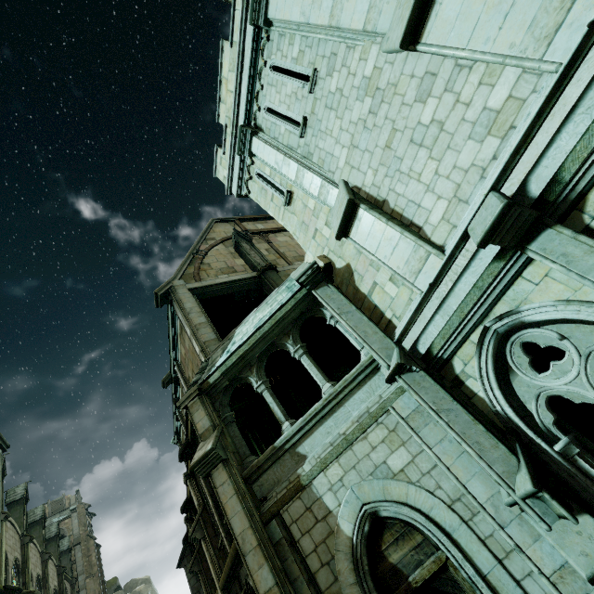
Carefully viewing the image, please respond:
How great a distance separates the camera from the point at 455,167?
4.91 metres

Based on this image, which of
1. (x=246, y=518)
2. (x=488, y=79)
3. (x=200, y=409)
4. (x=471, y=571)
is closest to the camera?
(x=488, y=79)

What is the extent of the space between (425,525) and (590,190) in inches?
225

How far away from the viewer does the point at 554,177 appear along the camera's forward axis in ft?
12.4

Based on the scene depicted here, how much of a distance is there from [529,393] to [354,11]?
790 centimetres

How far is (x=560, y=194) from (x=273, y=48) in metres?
8.45

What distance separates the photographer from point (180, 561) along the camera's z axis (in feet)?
55.1

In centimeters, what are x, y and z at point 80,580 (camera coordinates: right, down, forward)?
(-2830, 3702, 3878)

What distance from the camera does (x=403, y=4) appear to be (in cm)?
483

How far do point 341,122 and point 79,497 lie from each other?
67.0 metres

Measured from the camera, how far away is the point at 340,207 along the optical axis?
6699mm

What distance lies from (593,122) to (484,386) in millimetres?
4077

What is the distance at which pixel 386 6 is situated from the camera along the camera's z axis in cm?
540

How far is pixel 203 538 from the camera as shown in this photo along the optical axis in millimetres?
9930

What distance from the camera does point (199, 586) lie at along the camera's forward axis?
15922 mm

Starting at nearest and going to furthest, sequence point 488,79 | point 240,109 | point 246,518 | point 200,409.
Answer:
point 488,79
point 246,518
point 200,409
point 240,109

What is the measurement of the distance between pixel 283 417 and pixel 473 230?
5.77 metres

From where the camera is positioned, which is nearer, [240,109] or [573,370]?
[573,370]

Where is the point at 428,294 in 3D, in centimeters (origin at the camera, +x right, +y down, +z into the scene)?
(238, -4, 537)

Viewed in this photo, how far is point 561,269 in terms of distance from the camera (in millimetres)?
3877

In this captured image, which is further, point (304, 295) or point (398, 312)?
point (304, 295)

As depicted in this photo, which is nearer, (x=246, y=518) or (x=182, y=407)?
(x=246, y=518)

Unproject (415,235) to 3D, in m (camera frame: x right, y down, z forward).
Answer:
(2.21, -1.16, 5.56)
